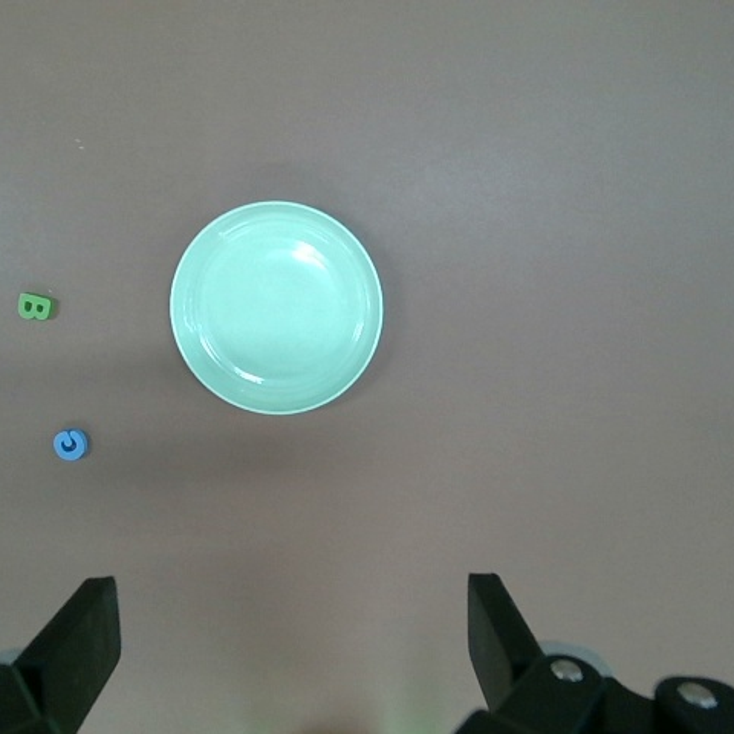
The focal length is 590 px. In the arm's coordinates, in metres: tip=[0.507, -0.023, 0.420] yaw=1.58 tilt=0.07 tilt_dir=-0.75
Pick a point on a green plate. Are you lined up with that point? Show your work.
Green plate: pixel (276, 305)
Spot straight below the gripper: (337, 359)
Offset right in the picture ≈ -0.060 m
Offset up in the picture ≈ 0.053 m
Picture right, in the arm's axes = (cos(yaw), sin(yaw)) = (cos(1.58), sin(1.58)) = (-0.009, 1.000)
Picture up, in the arm's axes = (-sin(yaw), cos(yaw)) = (-1.000, -0.009)
Move = offset right × picture right + offset up × picture up = -0.060 × (-0.009, 1.000) + 0.053 × (-1.000, -0.009) = (-0.052, -0.060) m
New position = tip + move = (0.507, -0.023) + (-0.052, -0.060) = (0.455, -0.083) m
Distance to move = √((-0.052)² + (-0.060)²) = 0.079 m
Lined up (within 0.02 m)? 0.079 ≥ 0.02, so no
